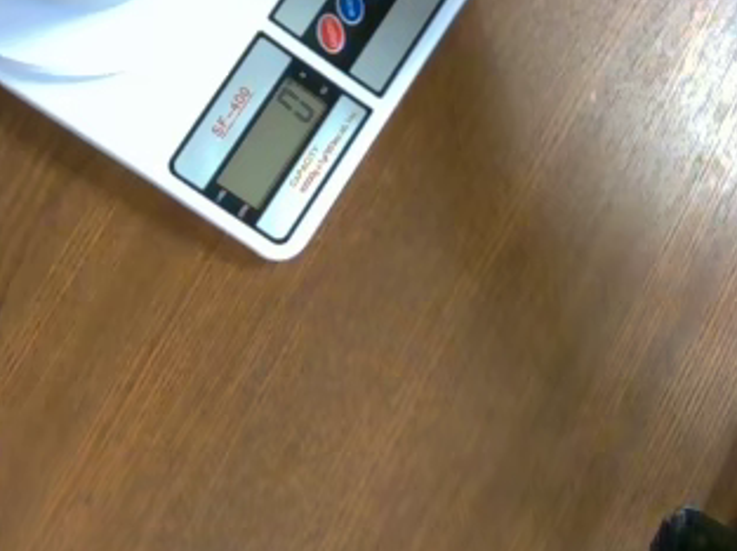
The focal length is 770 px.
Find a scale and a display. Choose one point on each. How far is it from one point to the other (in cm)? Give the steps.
Scale: at (227, 81), depth ~ 30.3 cm
Display: at (290, 116), depth ~ 30.7 cm
Gap in the image plane ~ 2.8 cm
Depth gap = 30.7 - 30.3 = 0.4 cm
Straight-line distance = sqrt(gap in the image plane**2 + depth gap**2) = sqrt(2.8**2 + 0.4**2) = 2.8 cm
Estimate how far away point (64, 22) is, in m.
0.28
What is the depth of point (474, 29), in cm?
33.5
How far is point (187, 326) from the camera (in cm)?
31.5
